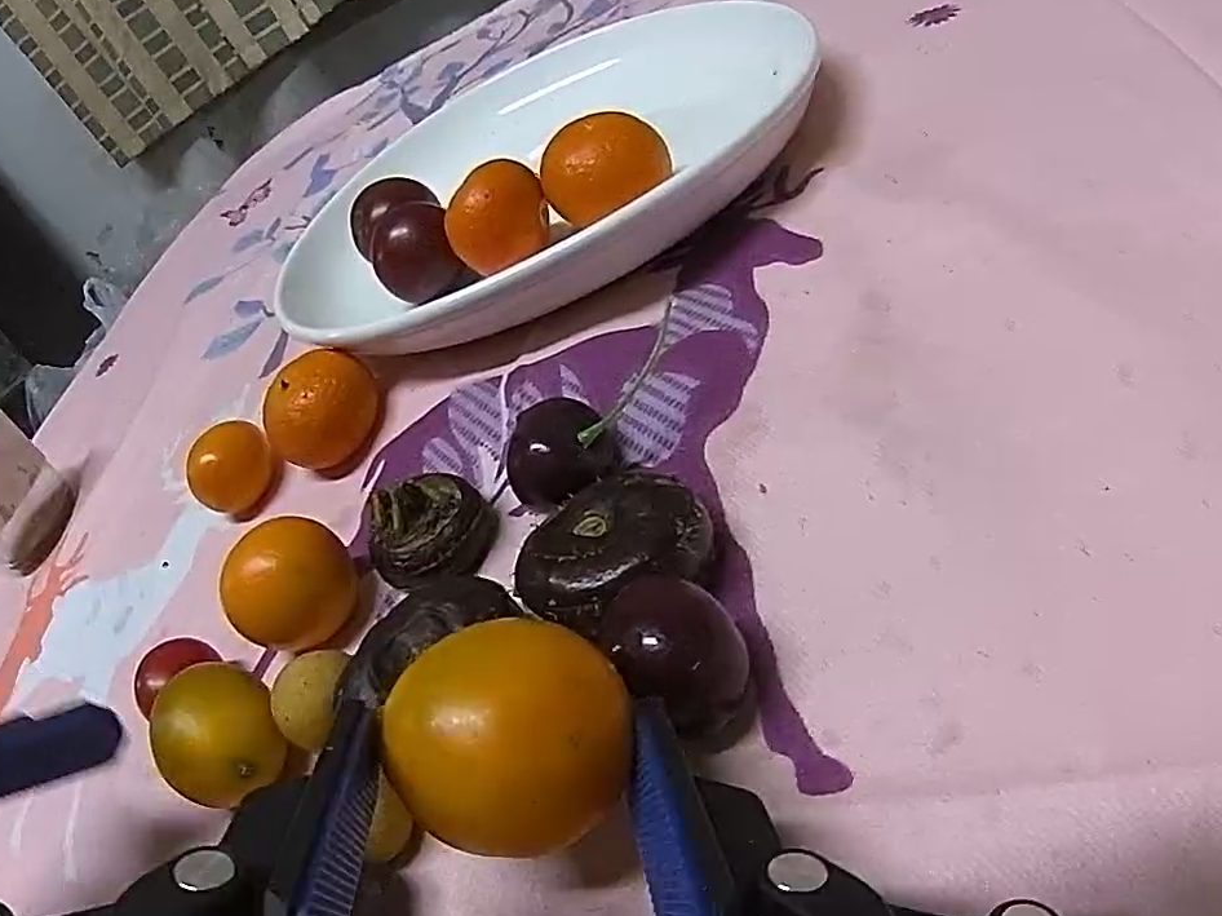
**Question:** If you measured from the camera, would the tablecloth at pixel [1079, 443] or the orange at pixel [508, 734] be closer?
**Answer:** orange

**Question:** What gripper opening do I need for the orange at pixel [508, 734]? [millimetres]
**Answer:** 37

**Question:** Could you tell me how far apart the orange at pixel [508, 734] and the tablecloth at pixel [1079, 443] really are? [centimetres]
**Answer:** 12.3

